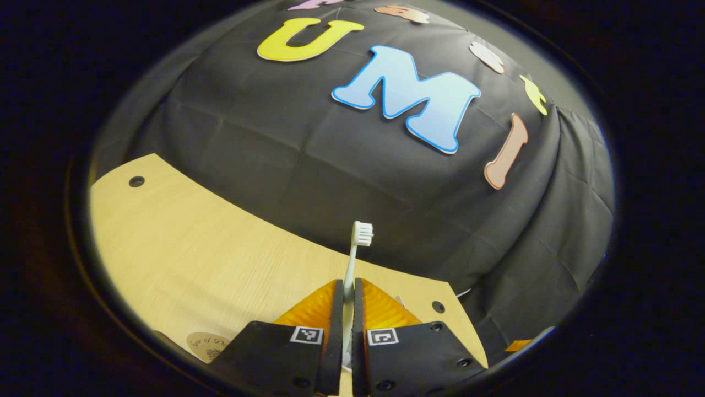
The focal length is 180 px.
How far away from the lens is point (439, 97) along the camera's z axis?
0.407 metres

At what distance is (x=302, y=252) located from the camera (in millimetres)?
360

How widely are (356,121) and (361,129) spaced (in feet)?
0.105

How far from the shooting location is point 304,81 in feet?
1.306

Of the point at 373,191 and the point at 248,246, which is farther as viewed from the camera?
the point at 373,191

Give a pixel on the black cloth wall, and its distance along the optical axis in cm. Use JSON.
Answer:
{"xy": [330, 165], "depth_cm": 49.1}

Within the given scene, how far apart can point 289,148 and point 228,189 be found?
27.2cm

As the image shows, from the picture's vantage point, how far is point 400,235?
1.834 ft

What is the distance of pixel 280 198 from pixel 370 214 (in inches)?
11.45

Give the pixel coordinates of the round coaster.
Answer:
(207,344)

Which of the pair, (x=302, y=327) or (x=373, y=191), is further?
(x=373, y=191)

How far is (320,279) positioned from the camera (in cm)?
31.3

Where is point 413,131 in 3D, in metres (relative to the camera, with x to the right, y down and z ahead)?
(0.182, -0.232, 0.457)

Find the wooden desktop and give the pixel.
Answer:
[182,253]

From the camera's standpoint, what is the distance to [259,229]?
348 millimetres

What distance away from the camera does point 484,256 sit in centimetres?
57.6

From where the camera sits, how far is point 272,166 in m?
0.480

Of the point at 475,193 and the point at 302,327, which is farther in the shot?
the point at 475,193

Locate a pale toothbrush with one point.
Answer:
[349,275]

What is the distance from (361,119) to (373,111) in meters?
0.047

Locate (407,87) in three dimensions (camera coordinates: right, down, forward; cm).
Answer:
(17.1, -39.6, 41.1)
